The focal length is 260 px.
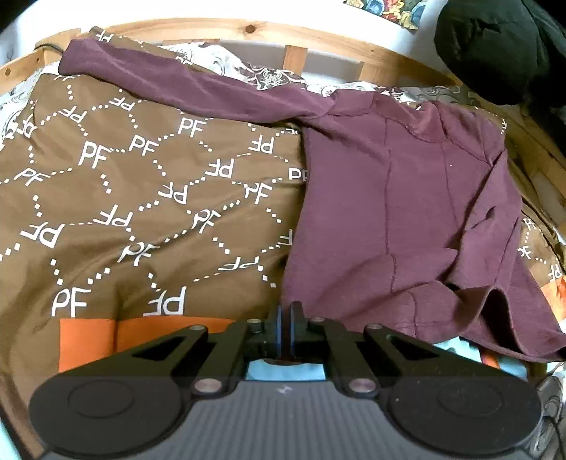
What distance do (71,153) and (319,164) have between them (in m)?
0.295

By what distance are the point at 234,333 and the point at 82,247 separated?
6.30 inches

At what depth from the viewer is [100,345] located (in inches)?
5.63

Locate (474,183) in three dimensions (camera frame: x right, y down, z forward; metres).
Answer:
(0.331, -0.109, 0.365)

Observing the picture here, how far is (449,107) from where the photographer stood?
42.0 centimetres

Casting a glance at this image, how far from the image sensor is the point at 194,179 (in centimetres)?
28.2

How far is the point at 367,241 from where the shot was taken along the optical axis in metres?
0.276

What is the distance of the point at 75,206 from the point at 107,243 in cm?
5.0

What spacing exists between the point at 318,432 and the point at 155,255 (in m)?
0.207

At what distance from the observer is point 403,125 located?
0.402 metres

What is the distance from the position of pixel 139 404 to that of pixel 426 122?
21.92 inches

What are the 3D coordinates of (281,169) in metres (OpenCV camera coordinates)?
(-0.006, -0.098, 0.328)

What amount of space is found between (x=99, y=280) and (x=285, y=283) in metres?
0.150

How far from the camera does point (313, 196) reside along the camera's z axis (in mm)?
295

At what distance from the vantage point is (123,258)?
0.185m

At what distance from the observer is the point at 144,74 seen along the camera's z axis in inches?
10.71

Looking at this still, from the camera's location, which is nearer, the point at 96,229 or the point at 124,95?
the point at 96,229

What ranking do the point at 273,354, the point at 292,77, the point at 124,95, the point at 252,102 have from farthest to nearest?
the point at 292,77, the point at 252,102, the point at 124,95, the point at 273,354

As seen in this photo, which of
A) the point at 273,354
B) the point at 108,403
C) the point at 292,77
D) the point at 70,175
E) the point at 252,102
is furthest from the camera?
the point at 292,77

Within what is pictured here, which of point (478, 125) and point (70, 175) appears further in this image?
point (478, 125)

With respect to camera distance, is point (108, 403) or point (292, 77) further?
point (292, 77)

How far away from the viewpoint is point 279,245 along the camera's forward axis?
0.263 metres

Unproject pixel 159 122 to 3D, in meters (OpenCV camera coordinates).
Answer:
(-0.159, -0.154, 0.276)
